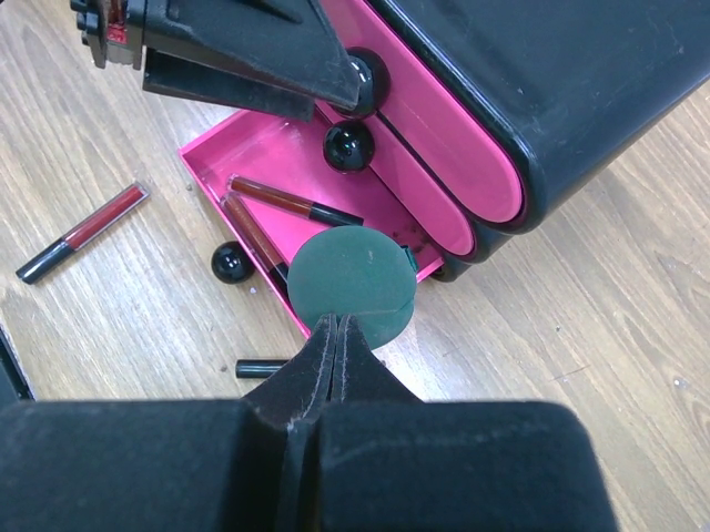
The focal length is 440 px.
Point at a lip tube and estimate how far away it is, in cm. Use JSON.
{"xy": [82, 233], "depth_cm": 31.0}
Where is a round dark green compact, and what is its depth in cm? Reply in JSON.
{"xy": [351, 270], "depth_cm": 14.2}
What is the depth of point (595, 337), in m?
0.335
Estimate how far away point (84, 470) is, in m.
0.031
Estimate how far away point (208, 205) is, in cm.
33.3
